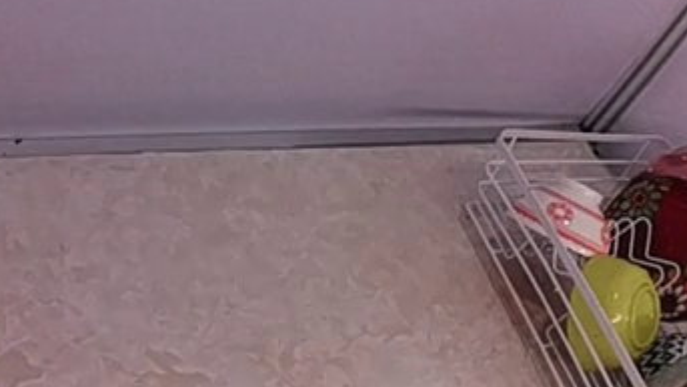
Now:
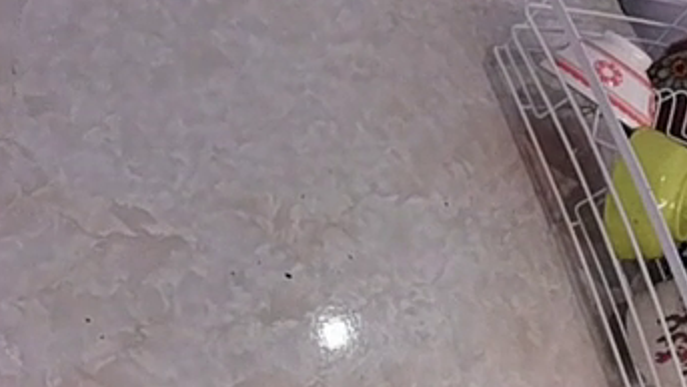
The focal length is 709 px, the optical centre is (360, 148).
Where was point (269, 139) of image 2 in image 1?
[273, 295]
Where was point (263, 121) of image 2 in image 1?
[267, 280]
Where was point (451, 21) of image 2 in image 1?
[429, 184]
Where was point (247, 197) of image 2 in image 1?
[256, 342]
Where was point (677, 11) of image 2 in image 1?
[637, 147]
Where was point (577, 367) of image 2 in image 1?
out of view
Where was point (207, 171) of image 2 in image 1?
[222, 322]
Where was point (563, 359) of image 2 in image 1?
out of view
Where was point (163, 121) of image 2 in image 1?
[184, 284]
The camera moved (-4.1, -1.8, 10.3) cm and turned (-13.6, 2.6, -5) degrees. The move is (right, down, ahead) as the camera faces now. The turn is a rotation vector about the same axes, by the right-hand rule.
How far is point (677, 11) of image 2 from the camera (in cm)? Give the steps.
Same point in image 1: (637, 147)
Lens distortion: too large to triangulate
Depth by eye ~ 86.1 cm
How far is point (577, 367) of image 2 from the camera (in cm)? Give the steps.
Same point in image 1: out of view, so can't triangulate
Depth by eye ~ 52.0 cm
